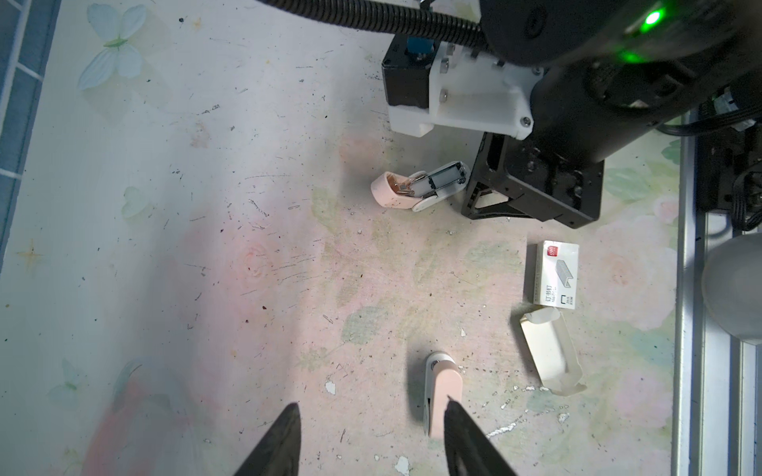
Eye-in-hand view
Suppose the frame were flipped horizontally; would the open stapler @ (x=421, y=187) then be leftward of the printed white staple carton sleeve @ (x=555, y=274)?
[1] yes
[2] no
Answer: 2
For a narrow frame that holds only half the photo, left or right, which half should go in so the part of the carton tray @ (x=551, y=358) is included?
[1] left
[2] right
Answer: 2
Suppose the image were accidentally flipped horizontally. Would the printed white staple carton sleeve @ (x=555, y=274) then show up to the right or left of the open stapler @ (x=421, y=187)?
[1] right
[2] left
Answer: 2
